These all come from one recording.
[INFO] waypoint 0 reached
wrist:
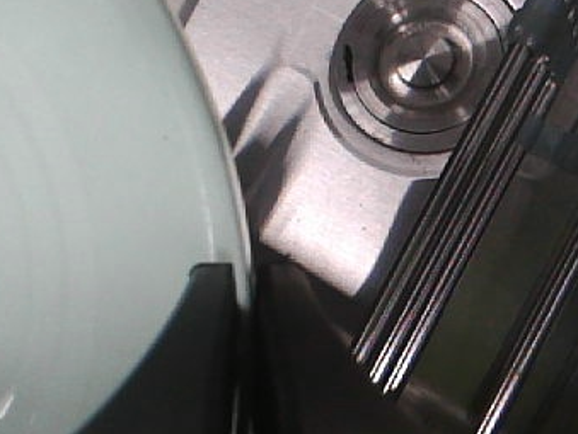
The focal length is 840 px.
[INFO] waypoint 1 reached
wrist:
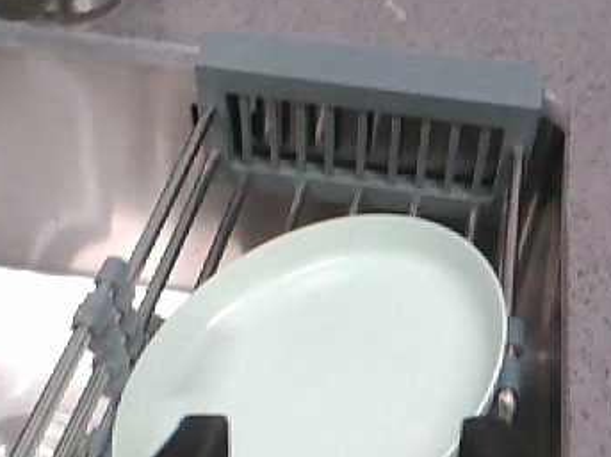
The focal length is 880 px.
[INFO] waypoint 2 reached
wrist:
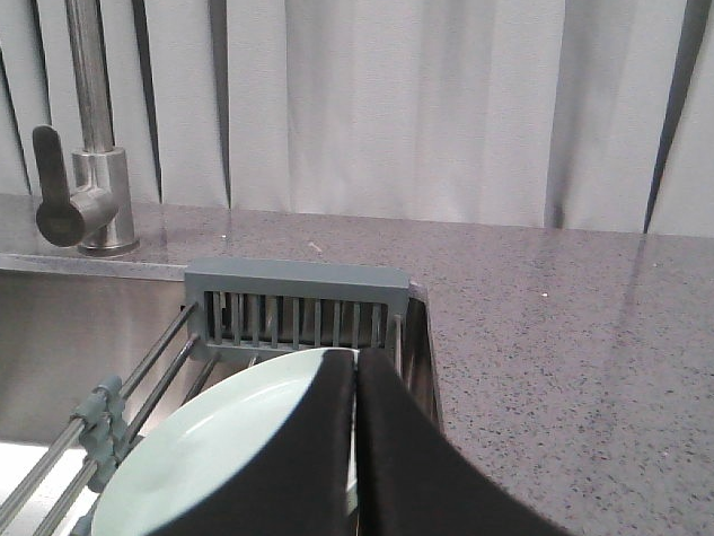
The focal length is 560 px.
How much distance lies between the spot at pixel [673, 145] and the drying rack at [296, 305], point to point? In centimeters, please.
Close to 40.0 centimetres.

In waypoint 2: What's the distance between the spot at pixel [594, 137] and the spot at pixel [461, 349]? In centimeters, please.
They're about 32.1 centimetres apart.

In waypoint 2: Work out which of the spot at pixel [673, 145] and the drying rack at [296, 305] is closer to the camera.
The drying rack at [296, 305] is closer to the camera.

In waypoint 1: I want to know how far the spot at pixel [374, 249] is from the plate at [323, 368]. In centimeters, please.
Approximately 6.5 centimetres.

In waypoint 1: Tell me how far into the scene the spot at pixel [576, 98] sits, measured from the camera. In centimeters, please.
Roughly 43.5 centimetres from the viewpoint.

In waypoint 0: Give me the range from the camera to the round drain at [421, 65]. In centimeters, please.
That's 45.4 centimetres.

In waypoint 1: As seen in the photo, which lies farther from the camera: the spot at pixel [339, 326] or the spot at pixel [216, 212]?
Farther: the spot at pixel [216, 212]

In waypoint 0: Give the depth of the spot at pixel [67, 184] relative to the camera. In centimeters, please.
It's 12.9 centimetres away.

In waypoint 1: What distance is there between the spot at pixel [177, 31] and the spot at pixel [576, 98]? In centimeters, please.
The distance is about 21.8 centimetres.

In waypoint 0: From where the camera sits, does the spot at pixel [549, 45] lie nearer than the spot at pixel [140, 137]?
nope

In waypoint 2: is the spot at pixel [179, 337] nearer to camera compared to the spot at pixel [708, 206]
yep

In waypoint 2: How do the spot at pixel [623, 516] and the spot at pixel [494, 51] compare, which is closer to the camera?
The spot at pixel [623, 516].

